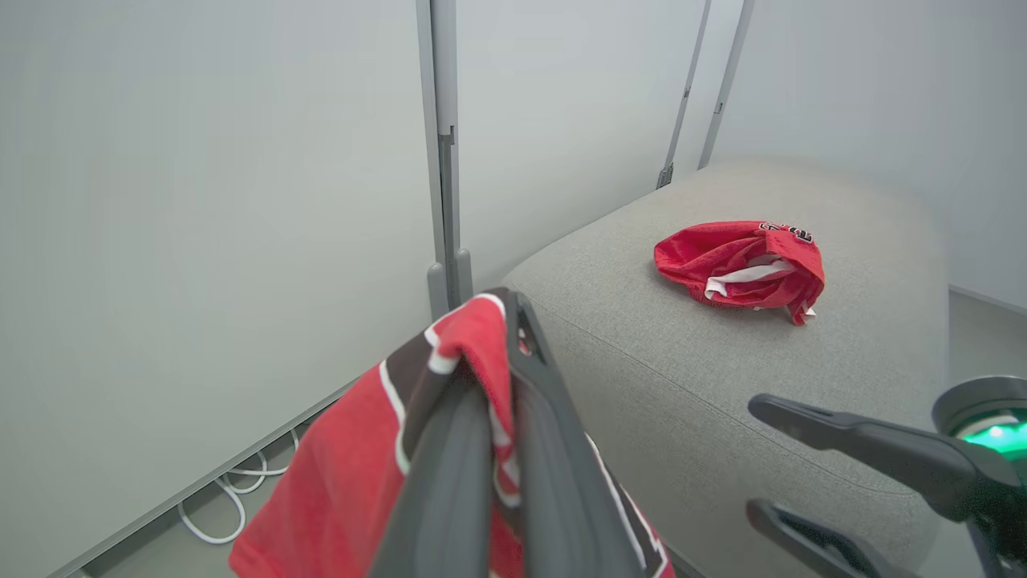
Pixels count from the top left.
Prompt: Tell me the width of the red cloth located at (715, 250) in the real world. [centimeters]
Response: Approximately 10.3 centimeters

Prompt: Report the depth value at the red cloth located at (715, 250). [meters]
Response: Approximately 0.472 meters

